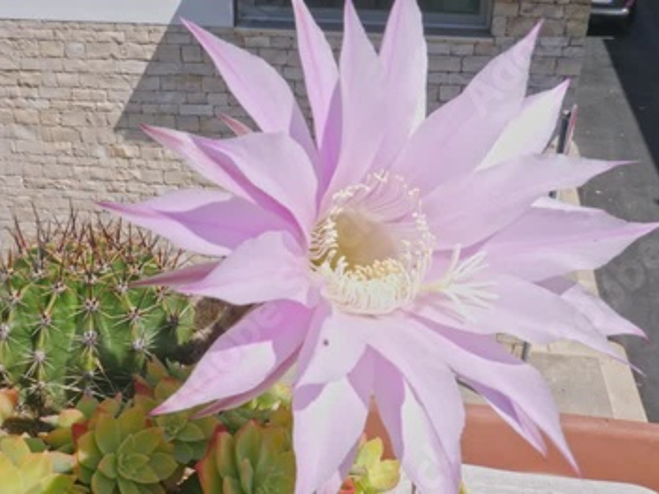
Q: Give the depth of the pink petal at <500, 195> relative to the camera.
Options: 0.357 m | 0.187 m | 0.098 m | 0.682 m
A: 0.357 m
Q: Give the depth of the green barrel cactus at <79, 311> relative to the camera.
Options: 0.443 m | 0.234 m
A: 0.443 m
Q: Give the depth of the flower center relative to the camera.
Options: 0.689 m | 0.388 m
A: 0.388 m
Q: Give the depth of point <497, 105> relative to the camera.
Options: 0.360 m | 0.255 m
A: 0.360 m
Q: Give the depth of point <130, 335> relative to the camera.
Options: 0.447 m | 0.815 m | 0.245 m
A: 0.447 m
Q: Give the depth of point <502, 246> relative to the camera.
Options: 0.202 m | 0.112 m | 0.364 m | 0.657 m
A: 0.364 m
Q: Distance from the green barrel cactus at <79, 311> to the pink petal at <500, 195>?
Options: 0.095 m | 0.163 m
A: 0.163 m
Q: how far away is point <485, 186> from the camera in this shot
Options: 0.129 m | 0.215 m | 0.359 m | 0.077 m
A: 0.359 m
